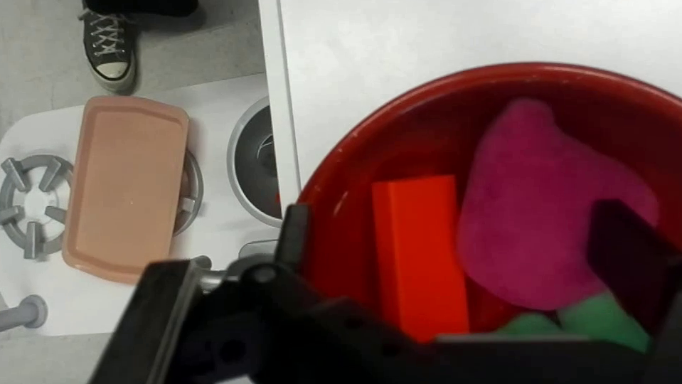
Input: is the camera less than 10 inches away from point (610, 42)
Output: Yes
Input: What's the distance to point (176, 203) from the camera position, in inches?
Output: 25.5 inches
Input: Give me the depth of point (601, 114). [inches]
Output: 6.2 inches
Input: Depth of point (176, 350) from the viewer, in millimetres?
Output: 97 millimetres
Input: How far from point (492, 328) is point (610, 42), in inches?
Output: 4.7 inches
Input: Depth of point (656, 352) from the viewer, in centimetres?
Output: 8.2 centimetres
